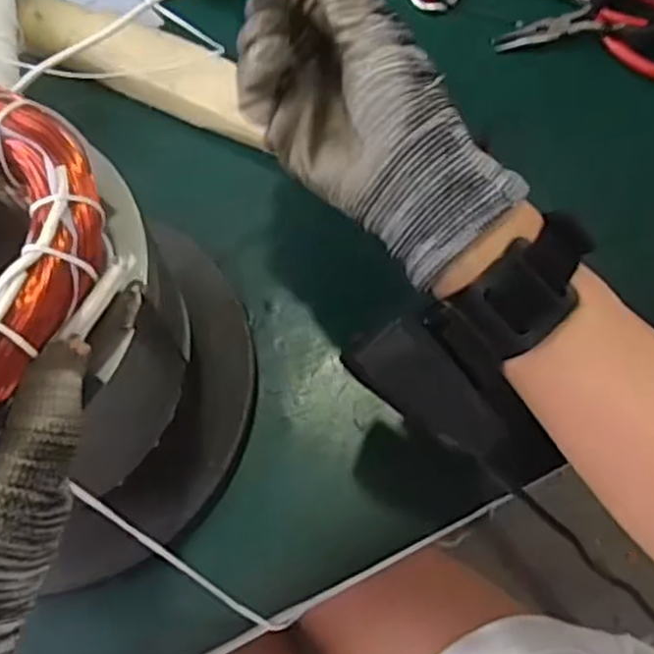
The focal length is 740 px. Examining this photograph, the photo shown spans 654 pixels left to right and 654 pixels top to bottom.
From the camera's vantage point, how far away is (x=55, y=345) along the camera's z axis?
0.24 metres

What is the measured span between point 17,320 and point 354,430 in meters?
0.20

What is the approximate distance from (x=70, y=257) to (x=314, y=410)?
181mm

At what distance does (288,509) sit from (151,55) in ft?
0.92

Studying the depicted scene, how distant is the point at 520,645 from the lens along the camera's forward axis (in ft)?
1.64

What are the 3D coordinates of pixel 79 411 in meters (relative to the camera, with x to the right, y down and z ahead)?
(-0.078, 0.026, 0.239)

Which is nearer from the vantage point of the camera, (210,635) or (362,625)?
(210,635)

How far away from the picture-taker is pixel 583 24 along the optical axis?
1.474ft

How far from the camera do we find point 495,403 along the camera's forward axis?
308mm

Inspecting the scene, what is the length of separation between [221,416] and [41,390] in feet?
0.51

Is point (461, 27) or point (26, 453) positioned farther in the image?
point (461, 27)

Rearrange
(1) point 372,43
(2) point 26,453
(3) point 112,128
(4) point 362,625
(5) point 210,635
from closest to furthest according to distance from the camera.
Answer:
(2) point 26,453 < (1) point 372,43 < (5) point 210,635 < (3) point 112,128 < (4) point 362,625

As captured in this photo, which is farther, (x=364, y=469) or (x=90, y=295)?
(x=364, y=469)

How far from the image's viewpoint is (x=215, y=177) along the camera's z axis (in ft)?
1.43

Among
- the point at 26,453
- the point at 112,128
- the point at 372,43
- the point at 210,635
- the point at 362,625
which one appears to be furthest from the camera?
the point at 362,625

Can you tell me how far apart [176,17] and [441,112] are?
0.926 feet

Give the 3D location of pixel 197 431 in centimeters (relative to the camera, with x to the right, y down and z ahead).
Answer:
(-6.5, 5.1, 38.1)

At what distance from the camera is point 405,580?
572 mm

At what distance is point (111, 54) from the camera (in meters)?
0.45

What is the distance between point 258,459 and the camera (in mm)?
386

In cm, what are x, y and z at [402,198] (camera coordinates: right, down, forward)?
(3.0, -5.1, 28.8)

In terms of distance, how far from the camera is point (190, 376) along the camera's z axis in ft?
1.27

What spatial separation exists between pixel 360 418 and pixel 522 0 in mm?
300
